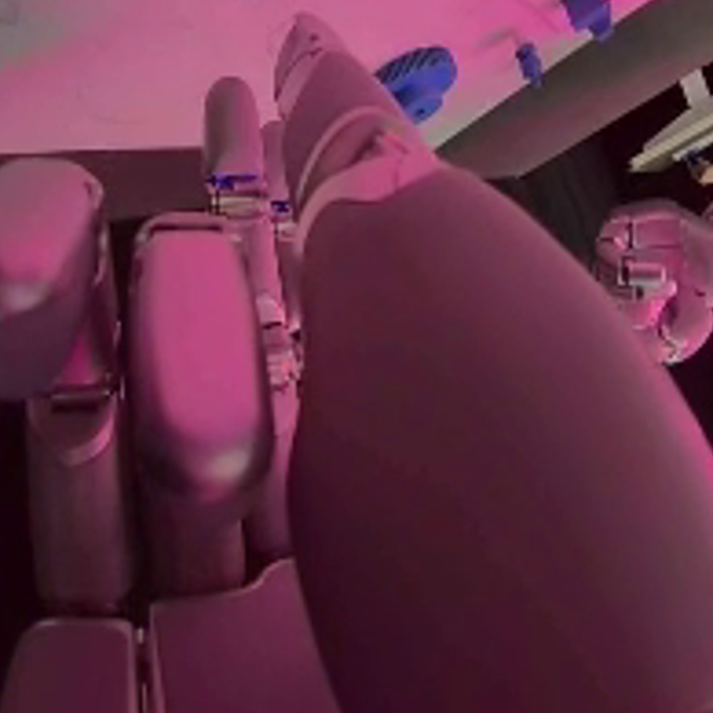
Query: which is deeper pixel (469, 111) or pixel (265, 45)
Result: pixel (469, 111)
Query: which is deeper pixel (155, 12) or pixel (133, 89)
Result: pixel (133, 89)
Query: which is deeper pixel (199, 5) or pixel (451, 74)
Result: pixel (451, 74)
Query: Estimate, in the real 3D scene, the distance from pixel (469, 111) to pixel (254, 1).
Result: 264 millimeters
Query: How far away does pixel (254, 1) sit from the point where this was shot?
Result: 159 millimeters
